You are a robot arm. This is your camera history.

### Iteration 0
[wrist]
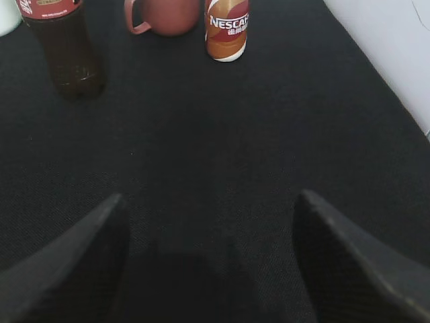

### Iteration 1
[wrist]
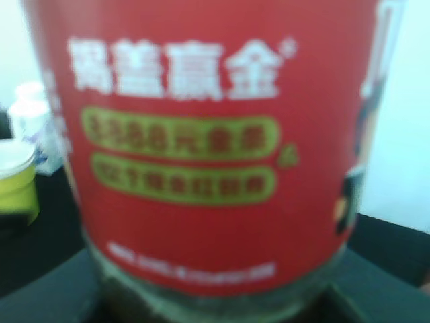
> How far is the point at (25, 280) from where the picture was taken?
372 millimeters.
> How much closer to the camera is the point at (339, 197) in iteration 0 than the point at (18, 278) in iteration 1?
94 millimeters.
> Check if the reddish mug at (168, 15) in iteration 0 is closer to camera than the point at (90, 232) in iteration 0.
No.
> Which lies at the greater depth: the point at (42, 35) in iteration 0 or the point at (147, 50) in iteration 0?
The point at (147, 50) in iteration 0.
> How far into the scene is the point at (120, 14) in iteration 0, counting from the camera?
438 millimeters.
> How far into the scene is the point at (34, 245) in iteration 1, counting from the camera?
418 millimeters.
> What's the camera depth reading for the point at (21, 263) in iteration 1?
394 millimeters.
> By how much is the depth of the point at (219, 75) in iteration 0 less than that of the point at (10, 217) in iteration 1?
58 millimeters.
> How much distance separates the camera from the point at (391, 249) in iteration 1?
396 millimeters.
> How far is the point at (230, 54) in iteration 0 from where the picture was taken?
380 millimeters.
